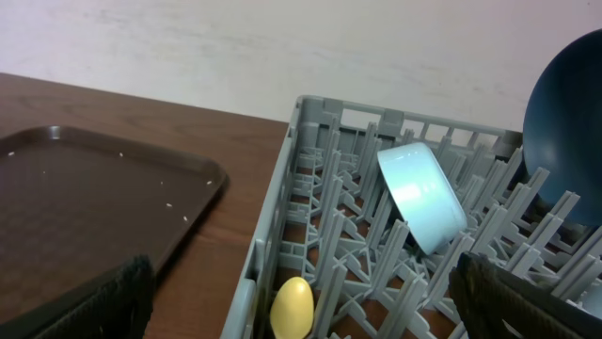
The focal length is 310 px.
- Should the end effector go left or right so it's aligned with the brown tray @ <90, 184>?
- I'm going with left.
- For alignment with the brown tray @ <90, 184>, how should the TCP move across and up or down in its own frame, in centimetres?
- The gripper should go 25.3 cm left and 9.9 cm down.
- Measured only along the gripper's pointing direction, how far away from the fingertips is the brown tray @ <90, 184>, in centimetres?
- About 25.2 cm, forward only.
